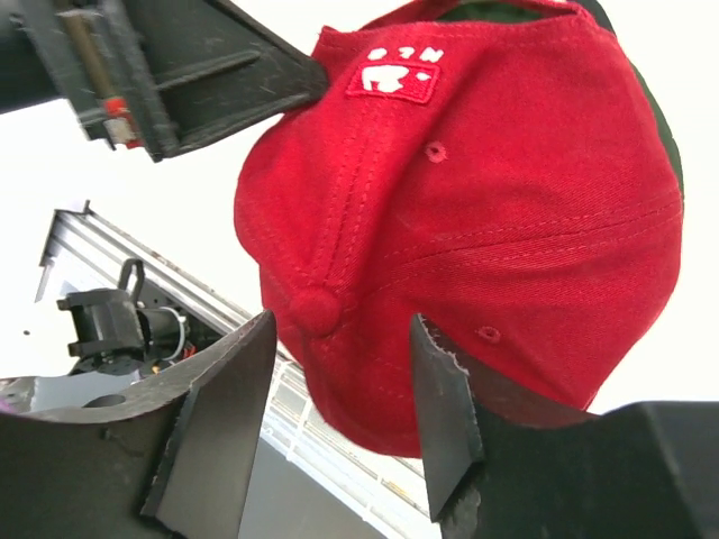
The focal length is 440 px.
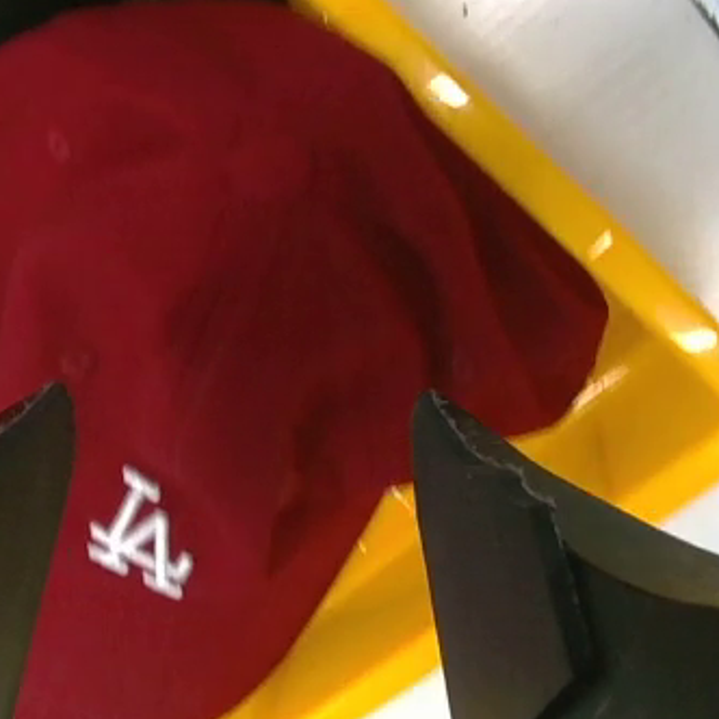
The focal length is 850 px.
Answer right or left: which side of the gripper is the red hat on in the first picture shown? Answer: right
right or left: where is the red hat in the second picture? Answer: left
